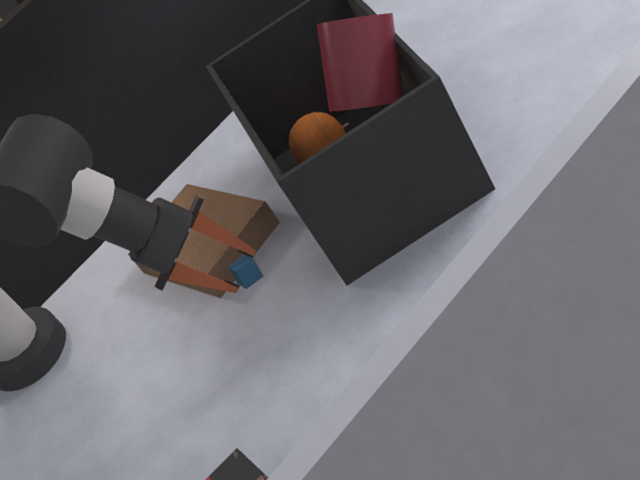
Q: Roughly how far is the mug @ (360, 62) from the block @ (245, 271) in the actual scene in meters? Return JSON.
A: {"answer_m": 0.26}
Q: I need to know which is nearer the camera, the block @ (245, 271) or the spot at (289, 118). Return JSON.
A: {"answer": "block @ (245, 271)"}
Q: What distance separates the mug @ (360, 62) from the camera in meters? Return JSON.
A: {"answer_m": 1.21}
Q: am i right that the spot at (346, 210) is further from camera than the spot at (291, 147)
Return JSON.
A: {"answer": false}
Q: Estimate depth: the spot at (434, 61). (Unit: meters) Return JSON.
A: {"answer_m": 1.47}
